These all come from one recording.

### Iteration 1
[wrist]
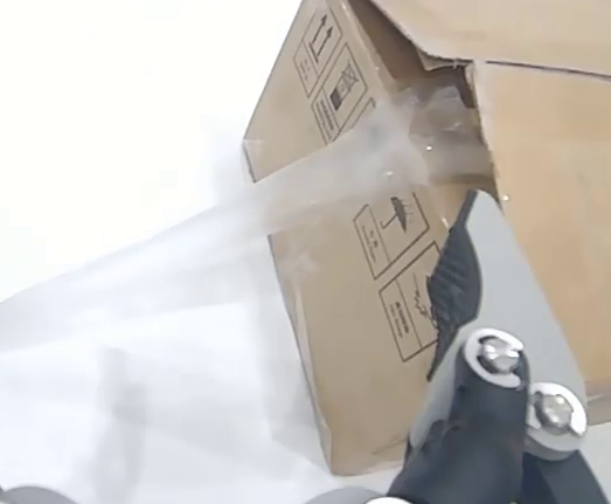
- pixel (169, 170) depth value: 16 inches

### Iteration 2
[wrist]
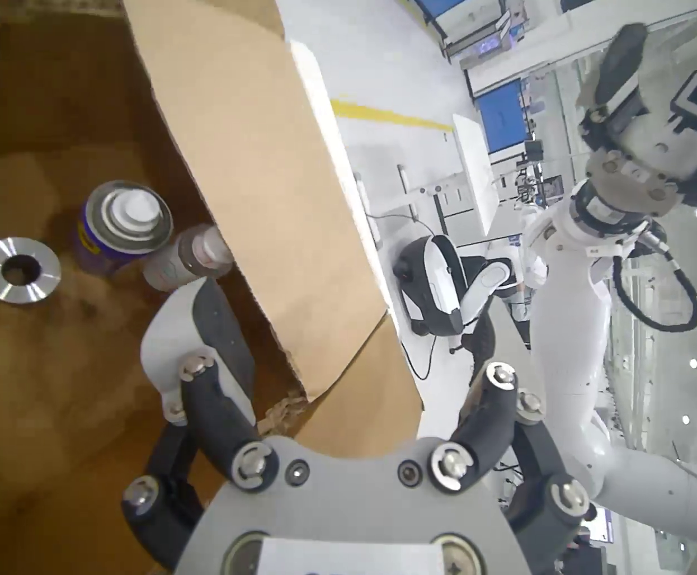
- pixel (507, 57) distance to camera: 194 inches
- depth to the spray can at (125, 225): 6 inches

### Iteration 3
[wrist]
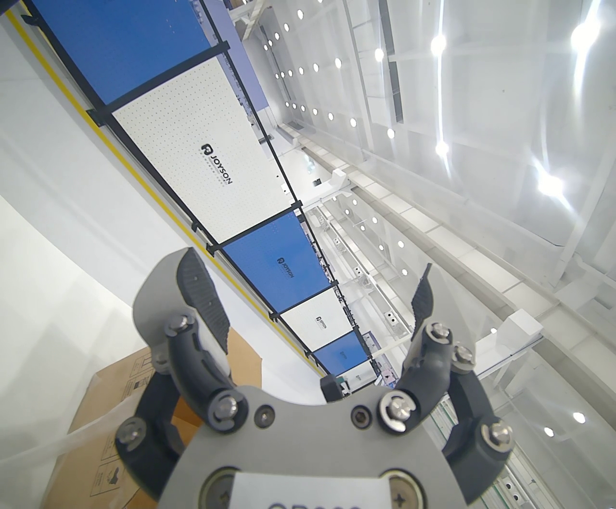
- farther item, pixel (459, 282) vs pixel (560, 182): pixel (459, 282)

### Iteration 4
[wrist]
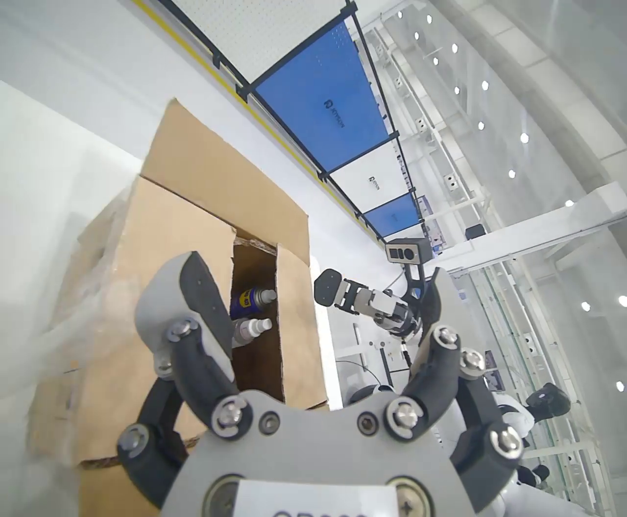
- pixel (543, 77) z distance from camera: 254 inches
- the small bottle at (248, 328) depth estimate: 13 inches
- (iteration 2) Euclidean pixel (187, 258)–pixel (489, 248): 120 inches

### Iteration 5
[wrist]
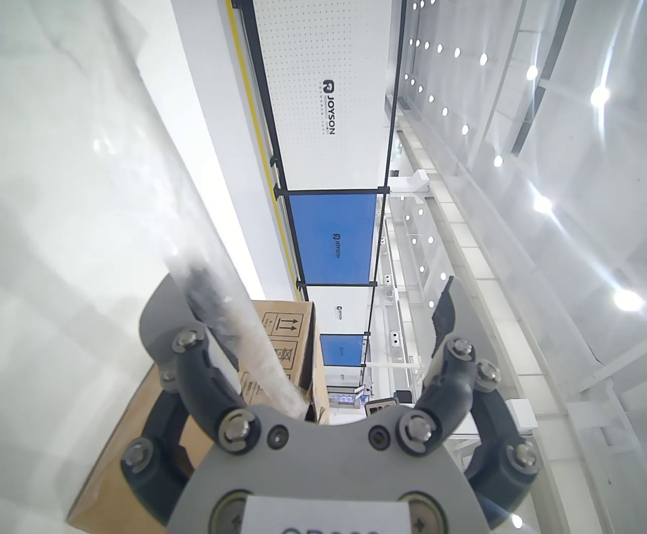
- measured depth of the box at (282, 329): 11 inches

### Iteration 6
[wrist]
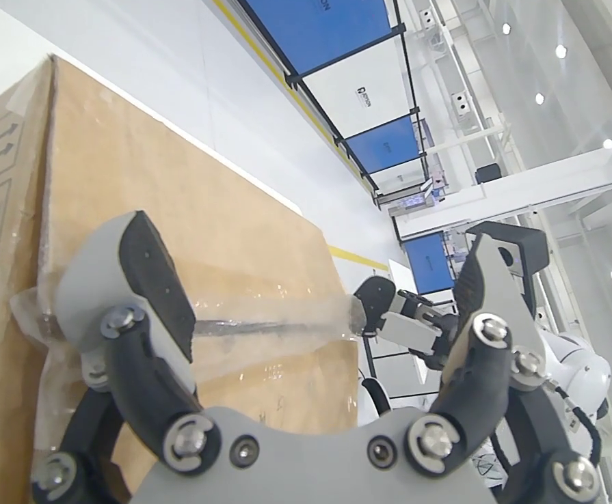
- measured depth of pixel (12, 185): 5 inches
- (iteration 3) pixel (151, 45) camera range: 61 inches
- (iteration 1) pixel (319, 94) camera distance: 12 inches
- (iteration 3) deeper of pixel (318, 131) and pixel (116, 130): pixel (318, 131)
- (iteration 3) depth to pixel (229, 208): 96 inches
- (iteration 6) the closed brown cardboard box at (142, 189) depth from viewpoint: 7 inches
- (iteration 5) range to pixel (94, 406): 7 inches
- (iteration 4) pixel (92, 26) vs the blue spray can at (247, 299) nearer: the blue spray can at (247, 299)
